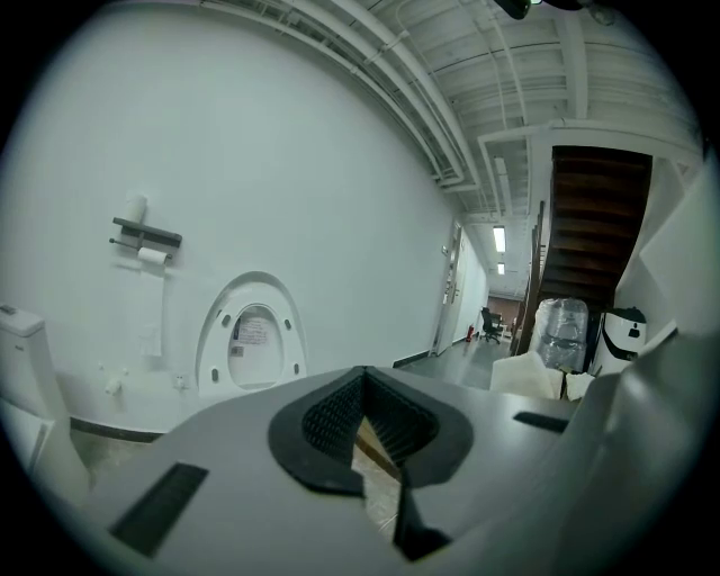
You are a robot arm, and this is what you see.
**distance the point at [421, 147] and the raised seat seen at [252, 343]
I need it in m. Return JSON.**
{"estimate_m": 2.31}

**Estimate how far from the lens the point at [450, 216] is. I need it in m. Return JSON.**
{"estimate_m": 2.24}

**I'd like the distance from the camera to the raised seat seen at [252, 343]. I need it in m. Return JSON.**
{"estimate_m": 0.56}

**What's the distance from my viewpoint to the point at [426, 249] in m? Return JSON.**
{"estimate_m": 1.79}

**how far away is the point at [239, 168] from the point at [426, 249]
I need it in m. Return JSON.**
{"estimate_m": 1.77}

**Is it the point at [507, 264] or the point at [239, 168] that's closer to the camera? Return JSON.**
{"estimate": "point at [239, 168]"}

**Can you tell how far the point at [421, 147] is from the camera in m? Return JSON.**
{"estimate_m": 1.53}

